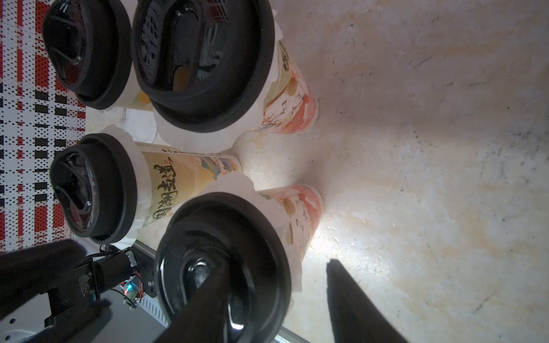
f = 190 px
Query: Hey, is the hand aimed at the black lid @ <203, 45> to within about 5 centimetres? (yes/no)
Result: no
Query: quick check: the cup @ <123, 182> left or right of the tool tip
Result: left
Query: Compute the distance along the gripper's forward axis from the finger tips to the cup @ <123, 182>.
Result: 6.8 centimetres
